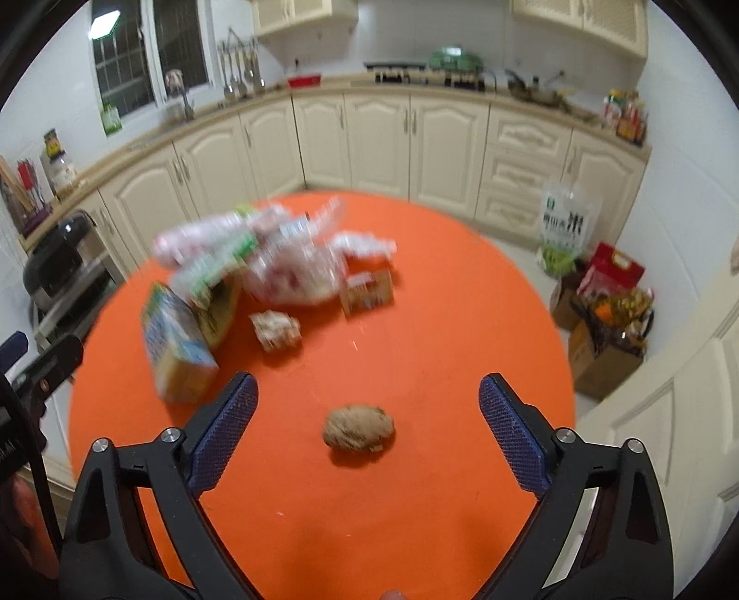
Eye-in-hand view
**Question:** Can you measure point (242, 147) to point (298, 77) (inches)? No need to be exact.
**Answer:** 30

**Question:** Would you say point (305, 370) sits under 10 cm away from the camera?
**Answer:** Nope.

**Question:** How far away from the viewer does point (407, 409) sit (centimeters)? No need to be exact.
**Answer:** 20

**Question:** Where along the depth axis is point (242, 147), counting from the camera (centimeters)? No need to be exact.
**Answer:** 136

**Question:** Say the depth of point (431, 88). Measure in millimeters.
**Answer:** 1100

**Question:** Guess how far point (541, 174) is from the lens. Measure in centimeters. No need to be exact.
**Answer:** 111

